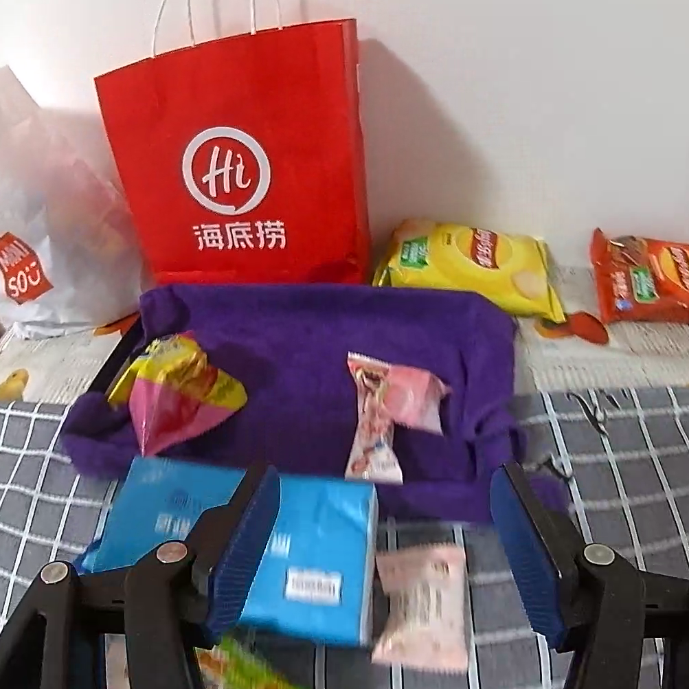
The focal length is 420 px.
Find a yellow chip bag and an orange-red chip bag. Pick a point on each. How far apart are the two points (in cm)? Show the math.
Yellow chip bag: pixel (473, 265), depth ≈ 40.2 cm
Orange-red chip bag: pixel (659, 278), depth ≈ 39.9 cm
Gap in the image plane ≈ 22.3 cm
Depth gap = 40.2 − 39.9 = 0.3 cm
Total distance = √(gap in the image plane² + depth gap²) = √(22.3² + 0.3²) = 22.3 cm
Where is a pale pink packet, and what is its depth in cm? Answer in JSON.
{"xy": [421, 609], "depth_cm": 20.2}
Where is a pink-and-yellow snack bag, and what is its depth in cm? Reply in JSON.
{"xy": [178, 389], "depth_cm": 27.4}
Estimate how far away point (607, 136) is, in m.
0.365
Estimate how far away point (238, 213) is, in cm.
34.4
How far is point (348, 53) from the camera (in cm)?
24.7
